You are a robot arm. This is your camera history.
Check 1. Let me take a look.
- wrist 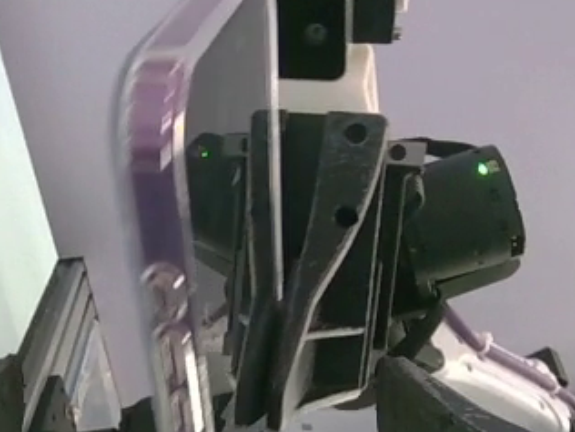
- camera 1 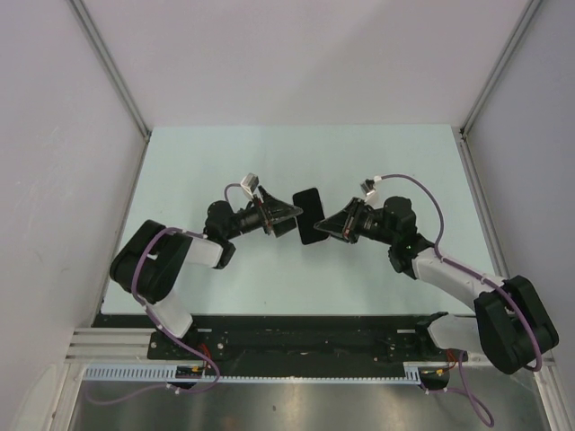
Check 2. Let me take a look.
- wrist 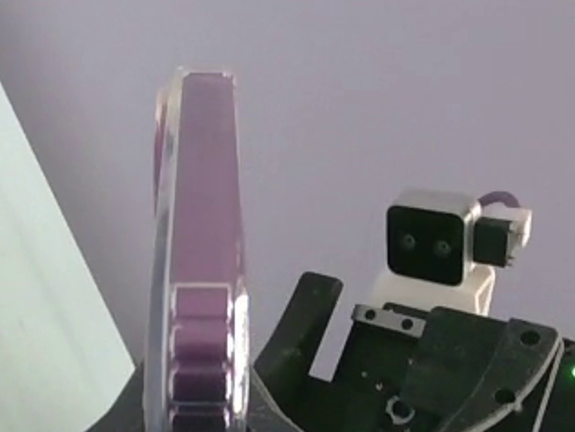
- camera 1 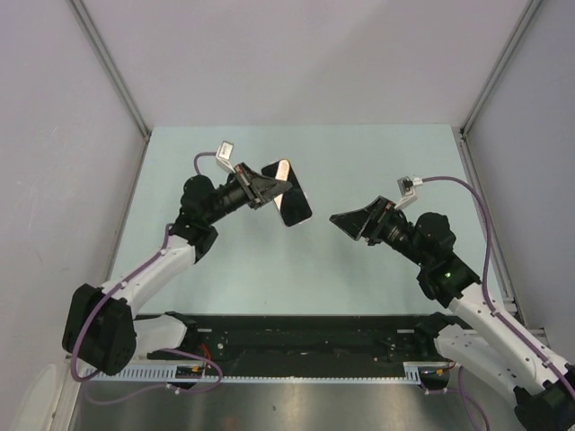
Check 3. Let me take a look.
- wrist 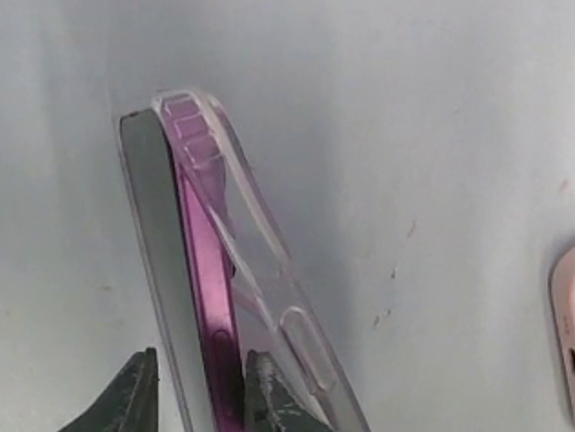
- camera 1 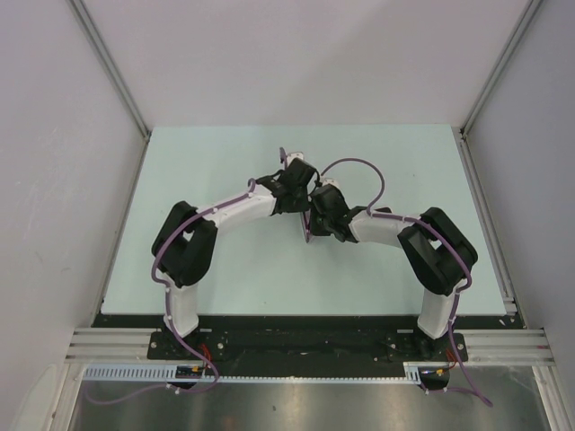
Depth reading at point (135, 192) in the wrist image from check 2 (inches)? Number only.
32.1
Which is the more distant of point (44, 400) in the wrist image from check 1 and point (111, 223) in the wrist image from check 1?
point (111, 223) in the wrist image from check 1
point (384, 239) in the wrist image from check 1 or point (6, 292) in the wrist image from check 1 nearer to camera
point (384, 239) in the wrist image from check 1
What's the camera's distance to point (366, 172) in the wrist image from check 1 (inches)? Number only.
9.9
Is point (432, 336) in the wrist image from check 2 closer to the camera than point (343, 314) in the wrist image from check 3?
no
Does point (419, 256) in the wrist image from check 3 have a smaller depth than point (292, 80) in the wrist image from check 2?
yes
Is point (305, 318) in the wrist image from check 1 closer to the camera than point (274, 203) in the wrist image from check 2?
yes
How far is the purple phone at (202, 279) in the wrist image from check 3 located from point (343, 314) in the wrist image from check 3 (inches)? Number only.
3.7
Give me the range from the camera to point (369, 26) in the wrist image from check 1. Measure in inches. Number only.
11.1
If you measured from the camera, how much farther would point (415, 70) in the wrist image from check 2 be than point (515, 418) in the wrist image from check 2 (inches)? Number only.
17.7
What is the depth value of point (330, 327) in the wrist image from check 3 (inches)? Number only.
8.9
